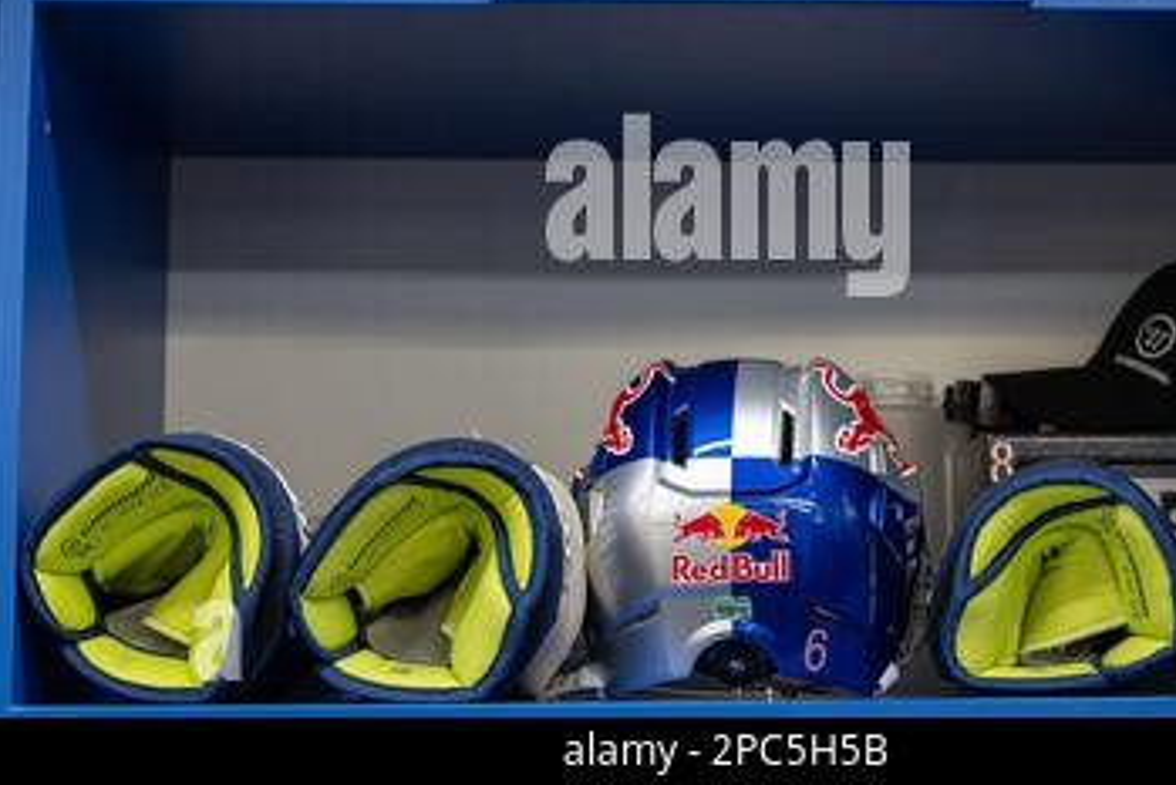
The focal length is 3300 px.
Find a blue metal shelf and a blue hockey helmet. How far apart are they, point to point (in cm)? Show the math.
Blue metal shelf: at (729, 62), depth ≈ 223.7 cm
Blue hockey helmet: at (749, 530), depth ≈ 208.9 cm
Gap in the image plane ≈ 30.5 cm
Depth gap = 223.7 − 208.9 = 14.8 cm
Distance = √(gap in the image plane² + depth gap²) = √(30.5² + 14.8²) = 33.9 cm
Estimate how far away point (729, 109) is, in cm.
236.7
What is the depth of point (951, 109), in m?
2.354
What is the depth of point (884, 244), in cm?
249.7
